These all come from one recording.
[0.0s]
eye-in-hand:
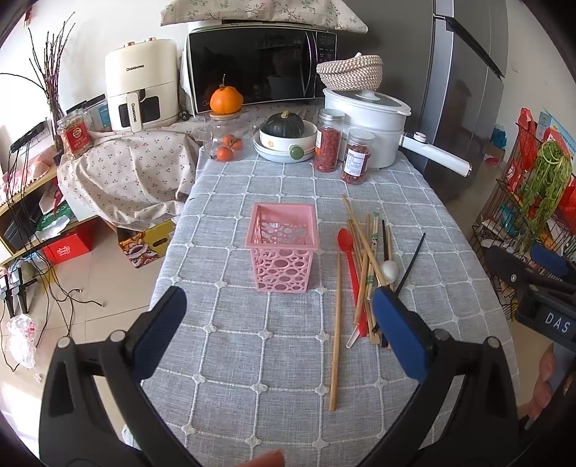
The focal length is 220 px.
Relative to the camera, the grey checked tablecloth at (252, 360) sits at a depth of 9.0 inches.
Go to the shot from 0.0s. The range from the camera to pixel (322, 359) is 9.0 inches.
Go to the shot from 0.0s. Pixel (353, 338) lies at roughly 9.6 inches from the camera.
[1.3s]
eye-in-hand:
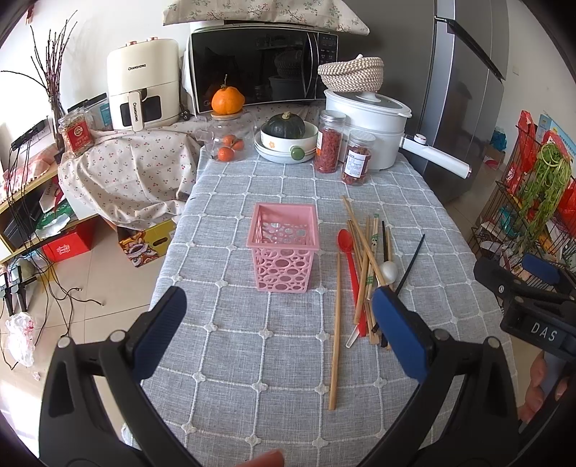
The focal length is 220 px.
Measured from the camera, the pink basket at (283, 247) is 9.1 inches away.
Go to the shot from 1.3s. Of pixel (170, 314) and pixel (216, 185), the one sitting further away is pixel (216, 185).
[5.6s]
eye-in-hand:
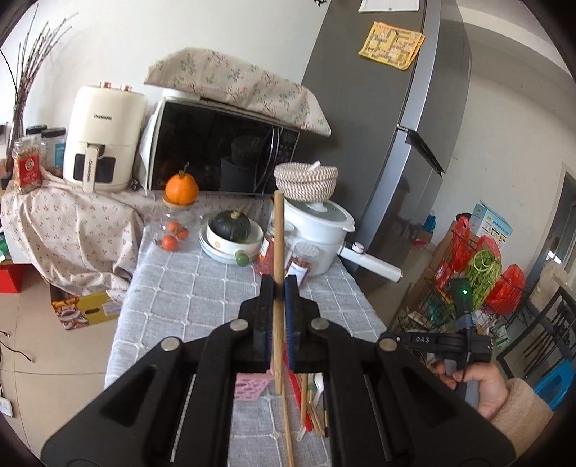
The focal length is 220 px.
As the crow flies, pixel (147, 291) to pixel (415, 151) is 34.0 inches.
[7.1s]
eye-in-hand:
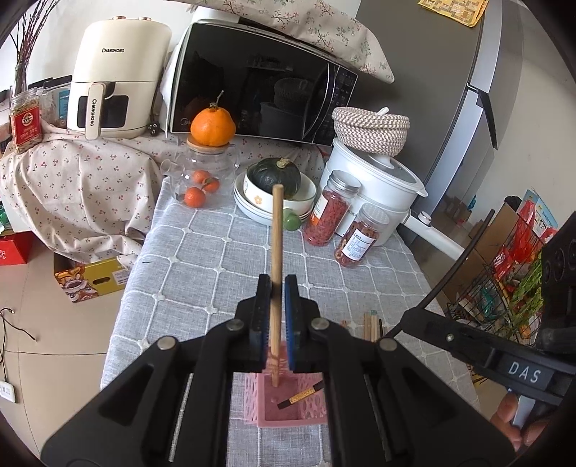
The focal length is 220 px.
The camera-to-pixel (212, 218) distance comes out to 16.3 inches.
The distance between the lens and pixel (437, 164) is 19.7 inches.
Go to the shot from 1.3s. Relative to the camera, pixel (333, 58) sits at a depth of 21.5 inches.
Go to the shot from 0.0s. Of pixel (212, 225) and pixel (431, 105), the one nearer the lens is pixel (212, 225).
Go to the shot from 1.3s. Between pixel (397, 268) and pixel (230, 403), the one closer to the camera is pixel (230, 403).
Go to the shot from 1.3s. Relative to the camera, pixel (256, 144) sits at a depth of 21.2 inches.
